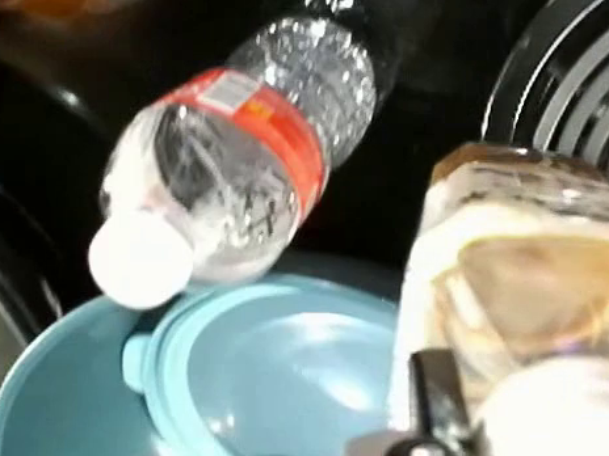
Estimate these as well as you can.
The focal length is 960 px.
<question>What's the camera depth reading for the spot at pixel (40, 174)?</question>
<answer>543 millimeters</answer>
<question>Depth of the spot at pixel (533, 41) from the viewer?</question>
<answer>430 millimeters</answer>
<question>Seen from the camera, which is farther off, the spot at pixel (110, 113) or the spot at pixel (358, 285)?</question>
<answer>the spot at pixel (110, 113)</answer>
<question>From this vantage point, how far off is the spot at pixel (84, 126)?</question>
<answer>521 millimeters</answer>
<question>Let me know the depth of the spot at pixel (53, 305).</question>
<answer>500 millimeters</answer>
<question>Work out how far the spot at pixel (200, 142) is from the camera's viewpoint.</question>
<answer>315 millimeters</answer>
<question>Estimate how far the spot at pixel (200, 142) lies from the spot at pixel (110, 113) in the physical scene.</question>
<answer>211 millimeters</answer>
